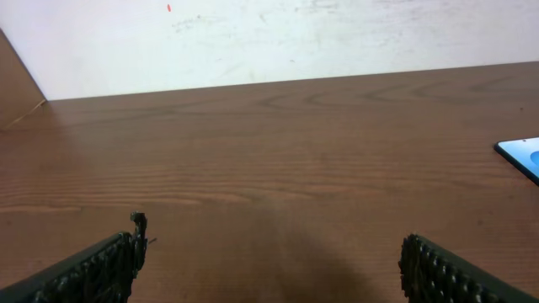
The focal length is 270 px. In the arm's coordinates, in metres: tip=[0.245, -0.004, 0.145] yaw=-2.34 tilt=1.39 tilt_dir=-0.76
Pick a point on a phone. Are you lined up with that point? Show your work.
Phone: at (519, 151)
Going straight down, the gripper lands: below the picture
Offset right in the picture ≈ 0.297 m
Offset up in the picture ≈ 0.214 m
Picture right, in the arm's axes = (cos(yaw), sin(yaw)) = (cos(-2.34), sin(-2.34)) = (-0.696, -0.718)
Picture up, in the arm's axes = (-sin(yaw), cos(yaw)) = (0.718, -0.696)
Move = offset right × picture right + offset up × picture up = 0.297 × (-0.696, -0.718) + 0.214 × (0.718, -0.696) = (-0.053, -0.362) m
Goal = tip + move = (0.245, -0.004) + (-0.053, -0.362) = (0.192, -0.366) m
Distance to move = √((-0.053)² + (-0.362)²) = 0.366 m
Lined up (within 0.02 m)? 0.366 ≥ 0.02, so no
